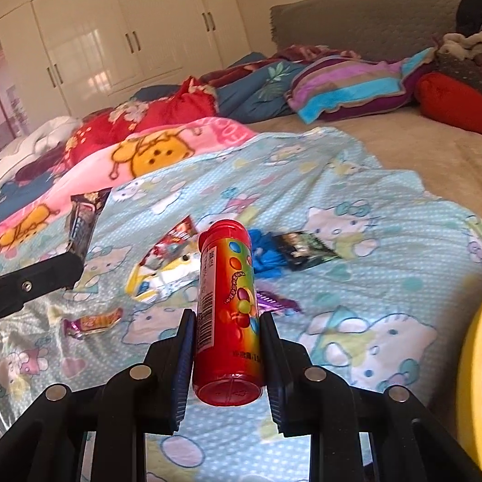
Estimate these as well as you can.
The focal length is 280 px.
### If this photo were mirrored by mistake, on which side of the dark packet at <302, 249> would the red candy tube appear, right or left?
Right.

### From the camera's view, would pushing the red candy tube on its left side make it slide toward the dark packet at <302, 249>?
Yes.

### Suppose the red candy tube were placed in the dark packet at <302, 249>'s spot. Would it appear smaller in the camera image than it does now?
Yes.

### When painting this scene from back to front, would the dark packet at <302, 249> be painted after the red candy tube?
No.

